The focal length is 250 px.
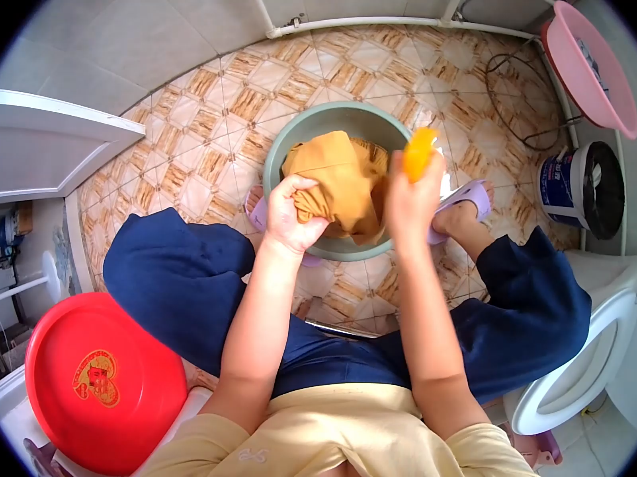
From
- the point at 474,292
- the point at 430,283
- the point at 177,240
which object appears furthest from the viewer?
the point at 474,292

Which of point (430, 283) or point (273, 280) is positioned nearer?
point (430, 283)

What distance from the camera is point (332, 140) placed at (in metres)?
0.279

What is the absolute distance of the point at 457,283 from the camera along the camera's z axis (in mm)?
632

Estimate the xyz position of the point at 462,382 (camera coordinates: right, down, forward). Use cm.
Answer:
(20.2, 20.3, 25.5)

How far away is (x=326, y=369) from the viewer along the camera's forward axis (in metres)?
0.325

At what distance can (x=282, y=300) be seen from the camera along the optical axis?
0.318 metres

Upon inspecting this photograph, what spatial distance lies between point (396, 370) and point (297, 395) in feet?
0.504

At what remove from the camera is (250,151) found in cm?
63.0

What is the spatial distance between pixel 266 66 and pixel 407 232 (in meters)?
0.655

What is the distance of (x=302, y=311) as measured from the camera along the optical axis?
67.7 centimetres

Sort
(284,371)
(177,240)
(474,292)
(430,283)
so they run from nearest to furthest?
(430,283)
(177,240)
(284,371)
(474,292)

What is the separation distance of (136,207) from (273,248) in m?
0.737

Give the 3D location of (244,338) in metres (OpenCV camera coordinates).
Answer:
(-0.097, 0.129, 0.289)

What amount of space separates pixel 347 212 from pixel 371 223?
6.3 cm

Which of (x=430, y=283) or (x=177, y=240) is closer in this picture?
(x=430, y=283)

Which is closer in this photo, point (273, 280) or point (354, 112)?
point (273, 280)

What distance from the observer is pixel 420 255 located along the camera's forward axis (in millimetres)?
269

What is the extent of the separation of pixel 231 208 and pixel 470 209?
63.3cm

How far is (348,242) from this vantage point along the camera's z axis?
549mm

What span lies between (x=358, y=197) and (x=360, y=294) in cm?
42.0

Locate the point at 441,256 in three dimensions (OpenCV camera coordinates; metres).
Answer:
(0.340, 0.047, 0.618)

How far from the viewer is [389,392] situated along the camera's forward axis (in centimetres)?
28.6
